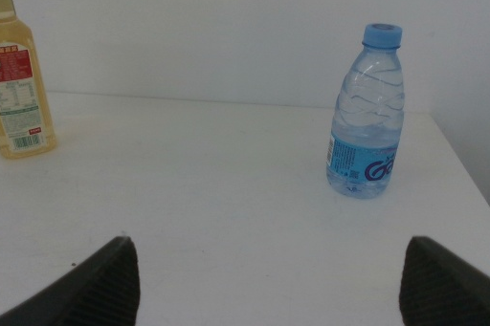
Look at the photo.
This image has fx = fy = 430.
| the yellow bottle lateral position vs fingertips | Left: 247mm |
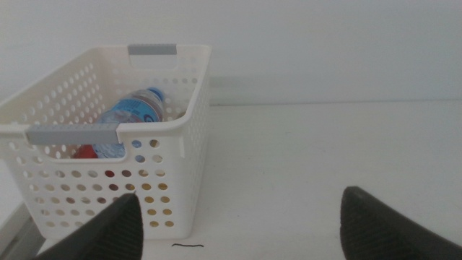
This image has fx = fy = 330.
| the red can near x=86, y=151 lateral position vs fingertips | Left: 169mm |
